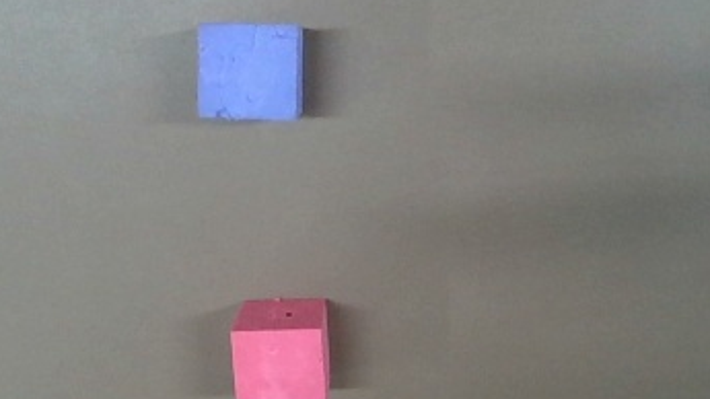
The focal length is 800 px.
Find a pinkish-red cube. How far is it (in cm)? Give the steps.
Location: (282, 354)
Edges: (231, 357), (330, 357)
Size in the image = 330 - 231 = 99 px
Real size ≈ 6.5 cm
Distance from the camera = focal length · real size / size in the image = 800 · 6.5 / 99 = 52.5 cm
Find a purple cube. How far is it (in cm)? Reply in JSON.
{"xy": [247, 73], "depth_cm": 49.1}
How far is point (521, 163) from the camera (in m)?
0.553
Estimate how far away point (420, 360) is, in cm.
57.8
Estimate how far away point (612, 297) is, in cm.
56.5
